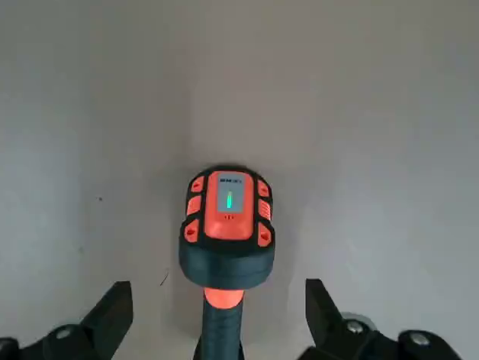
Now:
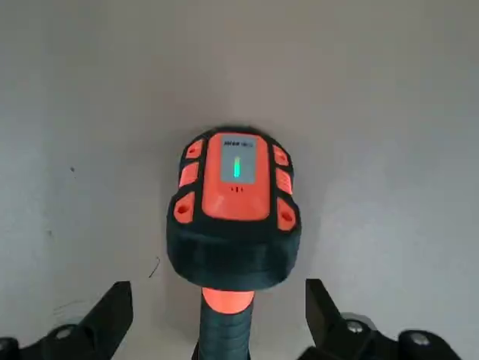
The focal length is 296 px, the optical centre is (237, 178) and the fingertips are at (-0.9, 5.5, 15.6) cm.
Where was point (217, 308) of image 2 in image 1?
[216, 304]
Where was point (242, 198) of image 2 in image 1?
[233, 223]
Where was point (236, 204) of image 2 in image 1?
[228, 228]
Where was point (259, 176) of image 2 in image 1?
[246, 207]
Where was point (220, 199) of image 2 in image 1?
[216, 224]
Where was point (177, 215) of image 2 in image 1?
[186, 236]
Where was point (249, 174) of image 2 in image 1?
[238, 205]
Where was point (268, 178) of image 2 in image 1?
[252, 208]
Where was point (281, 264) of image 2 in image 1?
[261, 271]
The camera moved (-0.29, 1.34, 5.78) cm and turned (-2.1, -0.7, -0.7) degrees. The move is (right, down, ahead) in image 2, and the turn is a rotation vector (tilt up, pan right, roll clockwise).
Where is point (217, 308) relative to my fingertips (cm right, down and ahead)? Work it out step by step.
Match in image 1: (216, 304)
Lens distortion: small
Without the rotation = (216, 304) rotated by (2.1, 0.7, 0.7) degrees = (218, 291)
Disparity in y = 291 − 308 = -17 px
Pixels from centre = 291 − 178 = 113 px
Depth = (focal length × move down − pixels from centre × move ahead) ÷ disparity = (296 × 1.34 − 113 × 5.78) ÷ (-17) = (396.64 − 653.14) ÷ (-17) = -256.5 ÷ (-17) = 15.1 cm
Right of the camera = (x − centre x) × depth ÷ focal length = (217 − 237) × 15.1 ÷ 296 = -1.0 cm
Down from the camera = (y − centre y) × depth ÷ focal length = (308 − 178) × 15.1 ÷ 296 = 6.6 cm
From the fingertips = (right, down, depth) − fingertips = (-1.0, 6.6, 15.1) − (-0.9, 5.5, 15.6) = (-0.1, 1.1, -0.5) cm
Between the fingers? maybe
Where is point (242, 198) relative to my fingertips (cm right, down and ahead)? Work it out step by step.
Match in image 1: (233, 223)
Lens distortion: small
Without the rotation = (233, 223) rotated by (2.1, 0.7, 0.7) degrees = (236, 212)
Disparity in y = 212 − 198 = 14 px
Pixels from centre = 212 − 178 = 34 px
Depth = (focal length × move down − pixels from centre × move ahead) ÷ disparity = (296 × 1.34 − 34 × 5.78) ÷ 14 = (396.64 − 196.52) ÷ 14 = 200.12 ÷ 14 = 14.3 cm
Right of the camera = (x − centre x) × depth ÷ focal length = (242 − 237) × 14.3 ÷ 296 = 0.2 cm
Down from the camera = (y − centre y) × depth ÷ focal length = (198 − 178) × 14.3 ÷ 296 = 1.0 cm
From the fingertips = (right, down, depth) − fingertips = (0.2, 1.0, 14.3) − (-0.9, 5.5, 15.6) = (1.1, -4.5, -1.3) cm
Between the fingers? no
